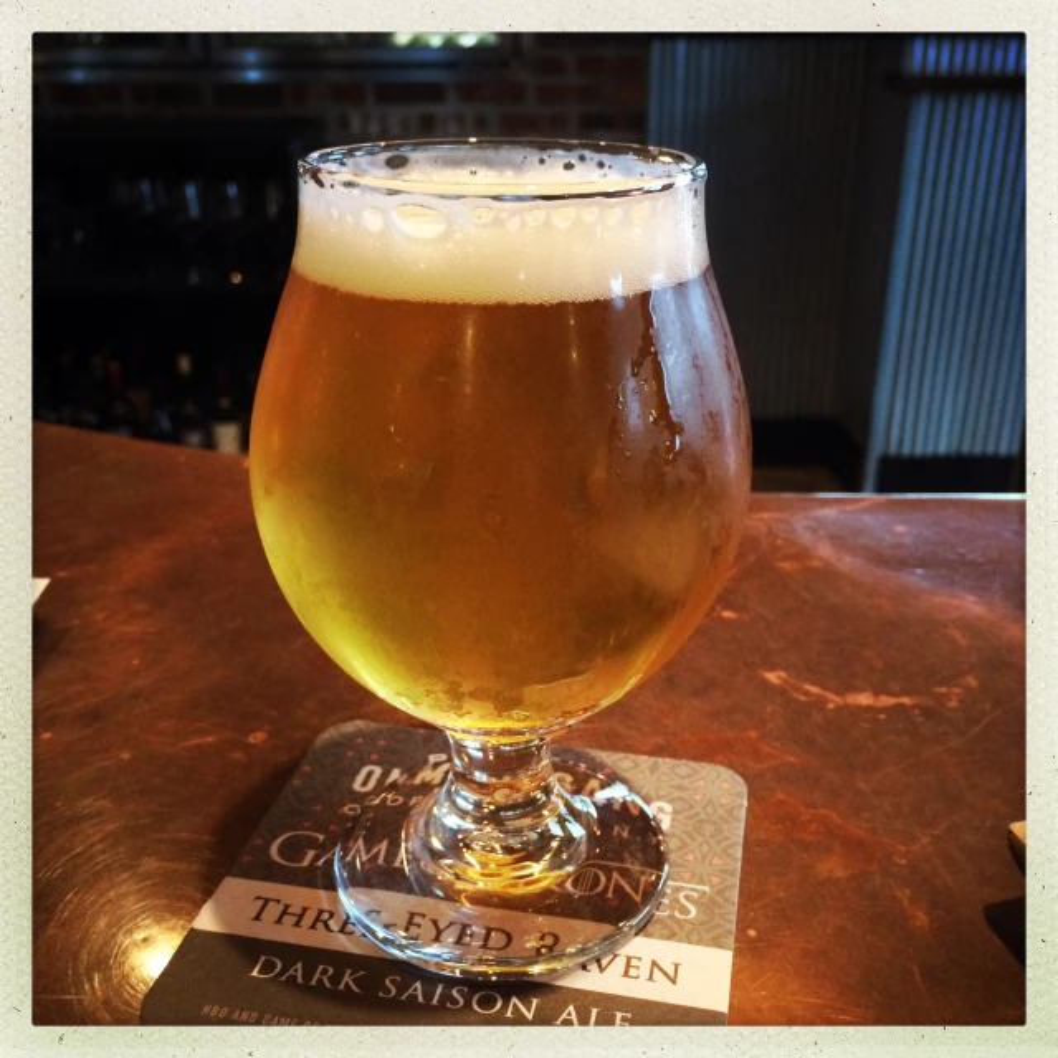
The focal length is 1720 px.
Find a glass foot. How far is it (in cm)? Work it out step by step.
Position in the image: (506, 876)
Endpoints: (341, 896), (665, 860)
Size in pixels = √((665 - 341)² + (896 - 860)²) = 326 px
Real size ≈ 6.5 cm
Distance = focal length · real size / size in pixels = 1720 · 6.5 / 326 = 34.3 cm
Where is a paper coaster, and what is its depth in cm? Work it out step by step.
Position in the image: (359, 984)
Endpoints: (190, 929), (736, 890)
Size in pixels = √((736 - 190)² + (929 - 890)²) = 547 px
Real size ≈ 10.4 cm
Distance = focal length · real size / size in pixels = 1720 · 10.4 / 547 = 32.7 cm
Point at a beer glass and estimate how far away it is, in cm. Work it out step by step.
Position in the image: (501, 509)
Endpoints: (501, 146), (501, 972)
Size in pixels = 972 - 146 = 826 px
Real size ≈ 14.6 cm
Distance = focal length · real size / size in pixels = 1720 · 14.6 / 826 = 30.4 cm
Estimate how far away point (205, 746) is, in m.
0.38
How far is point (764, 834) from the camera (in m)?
0.35
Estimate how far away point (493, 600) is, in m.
0.30
